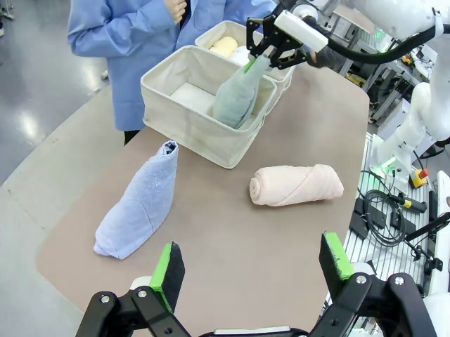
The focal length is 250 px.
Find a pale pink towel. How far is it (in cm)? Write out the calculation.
Location: (278, 185)
Endpoints: (294, 167), (298, 203)
Size in pixels = sqrt((298 - 294)^2 + (203 - 167)^2) = 36 px
True size: about 8.4 cm
Depth = focal length * true size / size in pixels = 250 * 8.4 / 36 = 58.3 cm
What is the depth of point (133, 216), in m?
0.428
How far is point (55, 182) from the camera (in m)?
1.354
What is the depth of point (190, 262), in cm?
49.1
